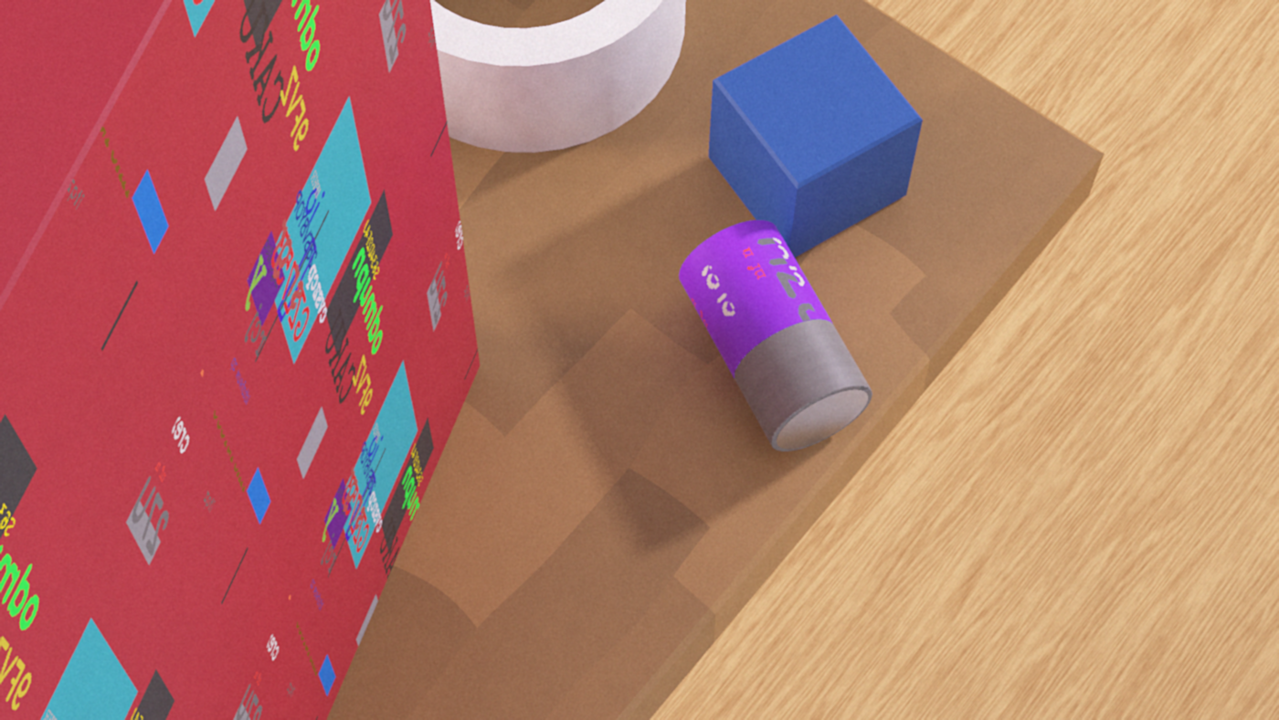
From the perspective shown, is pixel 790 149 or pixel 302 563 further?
pixel 790 149

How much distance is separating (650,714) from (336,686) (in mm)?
92

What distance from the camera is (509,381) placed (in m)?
0.657

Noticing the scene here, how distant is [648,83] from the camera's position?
2.268 feet

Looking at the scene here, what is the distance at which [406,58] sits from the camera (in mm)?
490

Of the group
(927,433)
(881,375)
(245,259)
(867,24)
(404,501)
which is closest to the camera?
(245,259)

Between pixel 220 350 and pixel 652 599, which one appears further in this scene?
pixel 652 599

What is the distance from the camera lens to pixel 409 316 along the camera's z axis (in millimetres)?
562

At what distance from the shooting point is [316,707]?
593mm

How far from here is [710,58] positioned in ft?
2.328

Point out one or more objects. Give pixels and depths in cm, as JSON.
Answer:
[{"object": "battery", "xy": [775, 335], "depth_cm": 62.8}]

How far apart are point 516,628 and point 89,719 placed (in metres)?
0.211

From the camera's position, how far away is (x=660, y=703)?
0.637 m

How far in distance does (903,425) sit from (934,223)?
85.8 cm

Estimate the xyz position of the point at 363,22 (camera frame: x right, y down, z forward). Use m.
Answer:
(-0.057, -0.070, 0.453)

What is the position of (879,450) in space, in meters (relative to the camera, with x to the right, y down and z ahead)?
(0.166, 0.062, 1.522)

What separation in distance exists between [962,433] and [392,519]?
96.3 centimetres

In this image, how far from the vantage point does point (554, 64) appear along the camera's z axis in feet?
2.139
